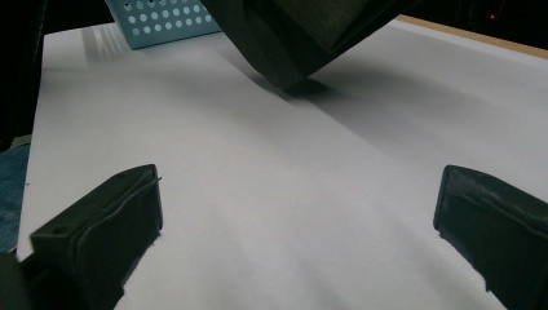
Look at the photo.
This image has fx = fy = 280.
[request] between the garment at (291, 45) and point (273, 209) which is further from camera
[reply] the garment at (291, 45)
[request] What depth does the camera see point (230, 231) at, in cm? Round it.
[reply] 16 cm
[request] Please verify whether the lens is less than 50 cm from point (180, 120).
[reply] yep
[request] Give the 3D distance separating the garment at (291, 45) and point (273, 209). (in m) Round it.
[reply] 0.15 m
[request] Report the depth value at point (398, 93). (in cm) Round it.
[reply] 28 cm
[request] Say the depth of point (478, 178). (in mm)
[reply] 72 mm
